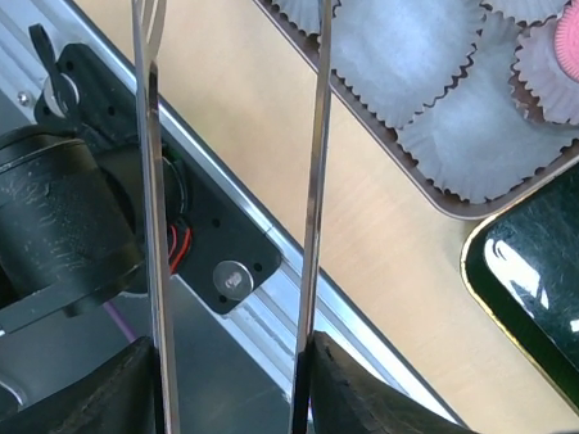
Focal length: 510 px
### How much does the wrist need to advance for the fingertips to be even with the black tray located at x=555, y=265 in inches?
3.5 in

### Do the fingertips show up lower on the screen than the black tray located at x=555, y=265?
yes

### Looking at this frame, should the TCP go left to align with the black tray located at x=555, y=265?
no

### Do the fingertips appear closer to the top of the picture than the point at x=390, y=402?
yes

